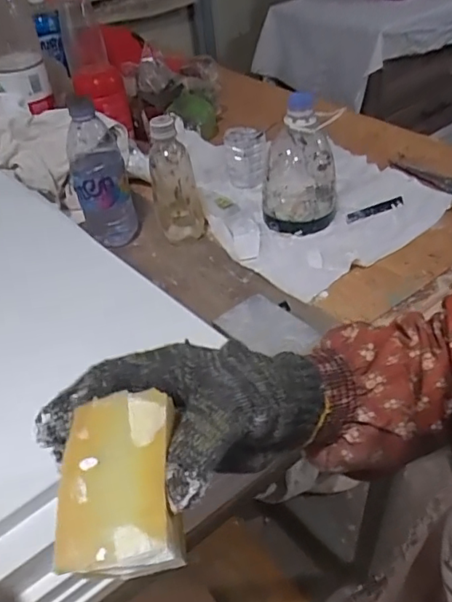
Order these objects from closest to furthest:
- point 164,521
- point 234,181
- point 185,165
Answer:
point 164,521 < point 185,165 < point 234,181

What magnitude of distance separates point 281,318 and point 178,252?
21.0cm

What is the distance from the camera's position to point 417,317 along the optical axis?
377 millimetres

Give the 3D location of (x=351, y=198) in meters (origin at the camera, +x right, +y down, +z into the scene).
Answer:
(0.183, -0.149, 0.779)

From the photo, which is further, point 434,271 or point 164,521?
point 434,271

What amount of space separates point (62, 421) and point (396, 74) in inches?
58.81

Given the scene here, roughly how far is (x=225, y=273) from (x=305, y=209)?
137 mm

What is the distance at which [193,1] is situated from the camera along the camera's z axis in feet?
4.683

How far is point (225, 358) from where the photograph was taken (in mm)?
292

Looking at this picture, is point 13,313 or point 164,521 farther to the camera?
point 13,313

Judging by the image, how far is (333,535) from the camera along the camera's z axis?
3.879ft

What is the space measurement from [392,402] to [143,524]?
0.174 m

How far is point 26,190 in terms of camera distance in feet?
2.476

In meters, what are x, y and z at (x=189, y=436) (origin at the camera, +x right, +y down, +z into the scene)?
(-0.017, 0.065, 0.253)

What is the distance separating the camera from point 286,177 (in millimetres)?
717

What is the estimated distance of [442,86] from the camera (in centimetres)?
168.7

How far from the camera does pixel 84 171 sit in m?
0.666

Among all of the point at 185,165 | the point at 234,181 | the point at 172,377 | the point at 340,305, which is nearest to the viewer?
the point at 172,377

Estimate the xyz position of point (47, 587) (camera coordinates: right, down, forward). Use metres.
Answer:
(-0.122, 0.196, 0.360)

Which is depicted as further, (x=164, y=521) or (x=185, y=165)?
(x=185, y=165)

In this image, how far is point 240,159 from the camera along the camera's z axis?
79.4 centimetres

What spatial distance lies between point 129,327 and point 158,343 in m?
0.061

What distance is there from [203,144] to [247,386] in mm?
708
